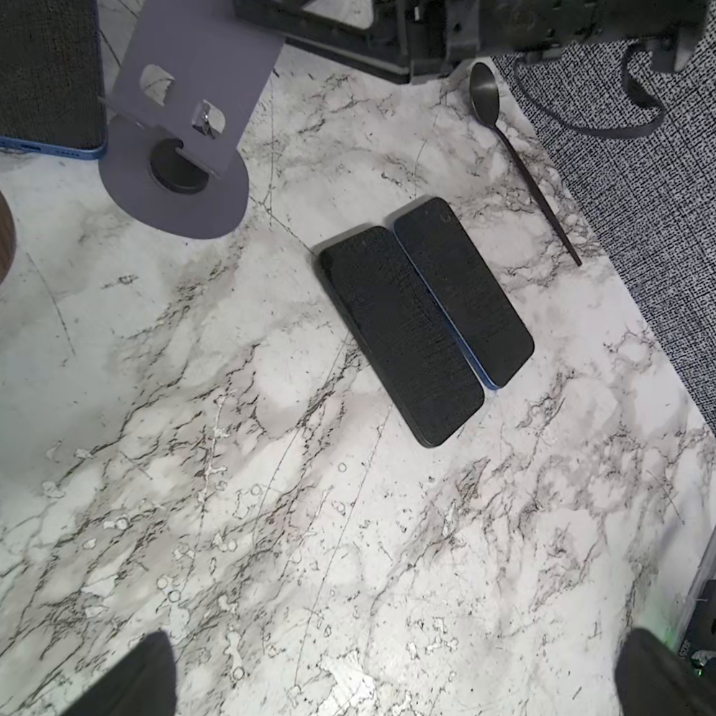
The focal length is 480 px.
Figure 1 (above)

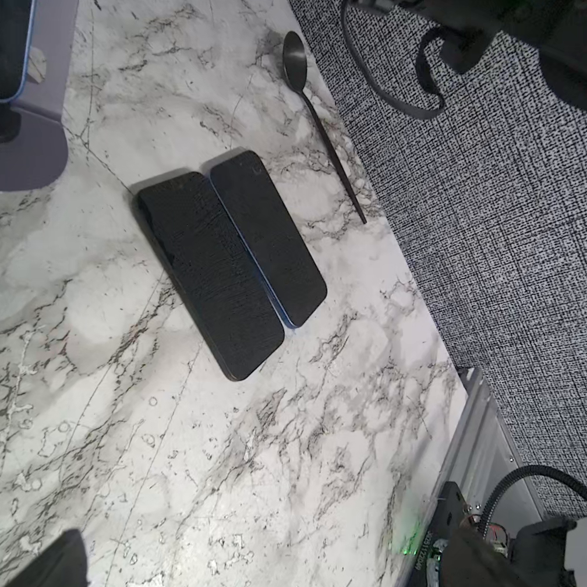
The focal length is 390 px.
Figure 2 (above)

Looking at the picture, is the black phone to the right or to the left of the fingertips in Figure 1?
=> Right.
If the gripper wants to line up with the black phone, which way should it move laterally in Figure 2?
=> Left.
